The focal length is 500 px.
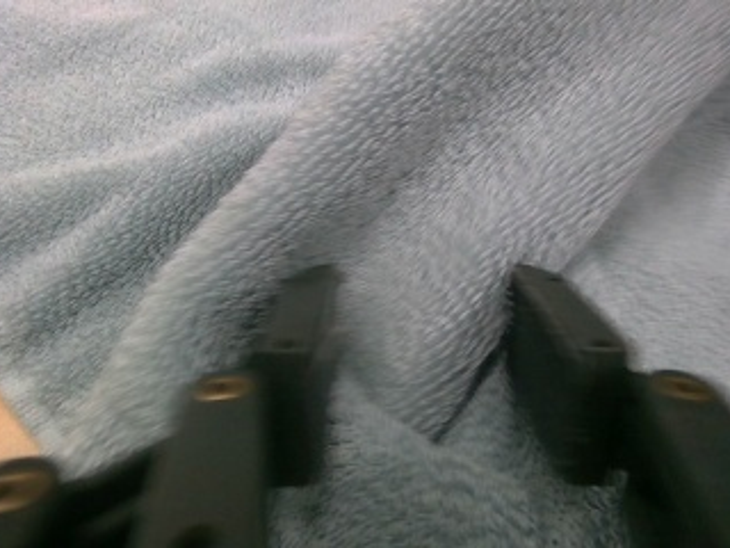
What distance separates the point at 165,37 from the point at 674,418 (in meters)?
0.209

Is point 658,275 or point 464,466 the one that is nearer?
point 464,466

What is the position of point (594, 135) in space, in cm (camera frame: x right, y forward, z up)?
(5.1, 10.8, 3.1)

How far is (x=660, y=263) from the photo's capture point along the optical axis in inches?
5.26

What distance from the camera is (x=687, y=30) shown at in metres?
0.118

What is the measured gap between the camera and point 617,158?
0.358 feet

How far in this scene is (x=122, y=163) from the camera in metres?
0.143

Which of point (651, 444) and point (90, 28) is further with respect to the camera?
point (90, 28)

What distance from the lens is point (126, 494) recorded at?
0.214 feet

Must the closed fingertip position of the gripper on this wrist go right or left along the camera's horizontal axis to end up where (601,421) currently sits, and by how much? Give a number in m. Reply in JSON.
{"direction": "right", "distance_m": 0.023}

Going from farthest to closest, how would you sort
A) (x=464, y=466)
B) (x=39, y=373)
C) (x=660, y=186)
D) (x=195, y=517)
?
(x=660, y=186)
(x=39, y=373)
(x=464, y=466)
(x=195, y=517)

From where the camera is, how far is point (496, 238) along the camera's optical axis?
0.327ft

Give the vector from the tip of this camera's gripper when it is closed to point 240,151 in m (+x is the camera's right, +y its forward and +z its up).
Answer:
(-0.049, 0.033, 0.043)

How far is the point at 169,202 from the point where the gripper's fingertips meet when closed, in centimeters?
7.1

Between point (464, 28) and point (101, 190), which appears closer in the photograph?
point (464, 28)

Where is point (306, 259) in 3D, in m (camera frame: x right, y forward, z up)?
(-0.011, 0.098, 0.003)

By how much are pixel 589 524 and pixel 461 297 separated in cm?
4.5

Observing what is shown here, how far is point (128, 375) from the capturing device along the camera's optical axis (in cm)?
8.9

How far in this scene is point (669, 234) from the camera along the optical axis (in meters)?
0.145

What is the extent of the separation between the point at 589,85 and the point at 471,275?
5.5 cm

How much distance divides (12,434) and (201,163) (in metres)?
0.080

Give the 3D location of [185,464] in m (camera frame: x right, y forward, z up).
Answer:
(-0.020, 0.057, -0.022)

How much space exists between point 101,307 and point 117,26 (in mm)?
132

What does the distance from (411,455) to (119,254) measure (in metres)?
0.088

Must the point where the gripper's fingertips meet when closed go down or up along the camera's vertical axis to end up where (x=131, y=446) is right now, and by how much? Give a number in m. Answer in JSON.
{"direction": "down", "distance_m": 0.022}

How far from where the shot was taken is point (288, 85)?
0.182 m

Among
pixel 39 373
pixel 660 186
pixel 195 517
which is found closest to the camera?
pixel 195 517
